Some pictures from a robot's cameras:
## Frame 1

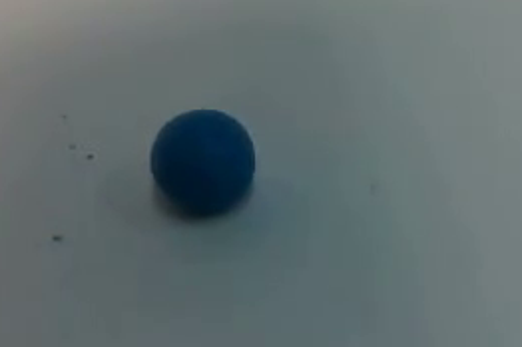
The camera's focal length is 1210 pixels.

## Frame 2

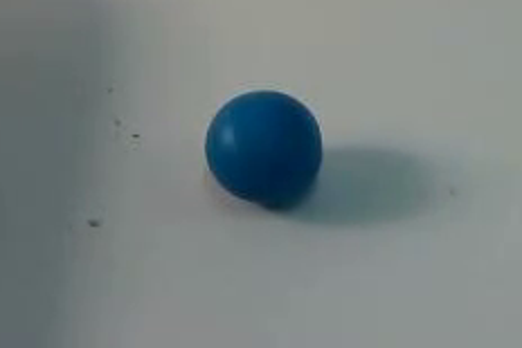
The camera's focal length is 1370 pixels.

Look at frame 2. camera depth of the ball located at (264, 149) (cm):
49
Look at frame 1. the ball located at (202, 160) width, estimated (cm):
4
